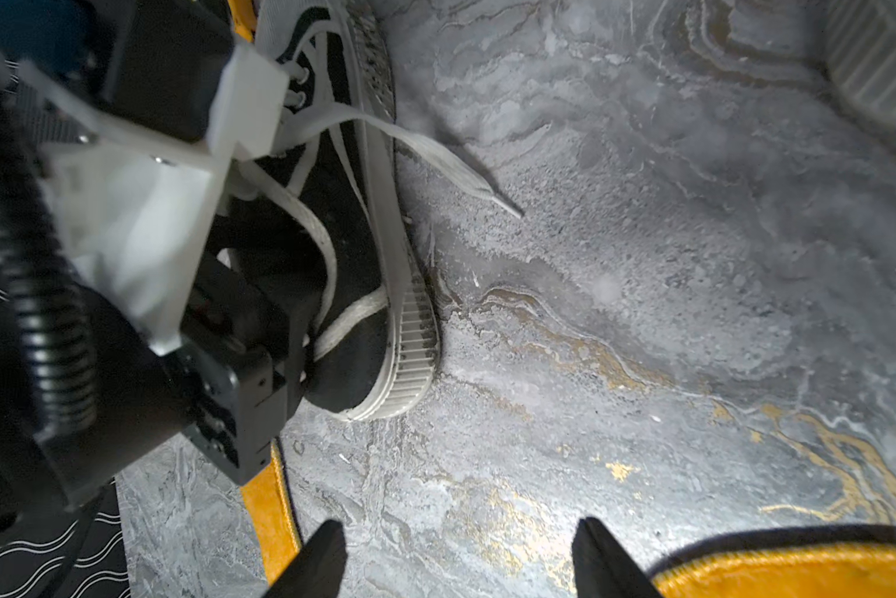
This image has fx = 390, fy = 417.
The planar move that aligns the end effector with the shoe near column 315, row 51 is 0.084m left and 0.115m up.
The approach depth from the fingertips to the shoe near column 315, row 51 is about 0.193m.
